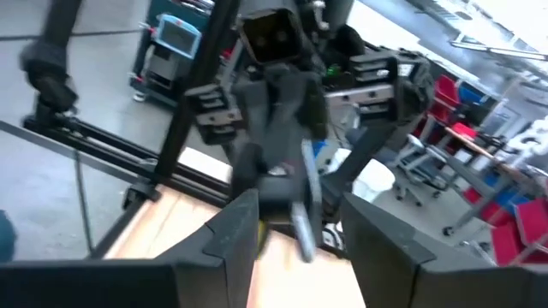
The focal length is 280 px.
depth margin the spot at pixel [450, 113] over the spot at pixel [420, 131] = 58 cm
distance the spot at pixel [450, 113] to the spot at pixel [420, 131] = 100 cm
the spot at pixel [458, 78] observed depth = 465 cm
depth to the spot at pixel [480, 93] = 448 cm
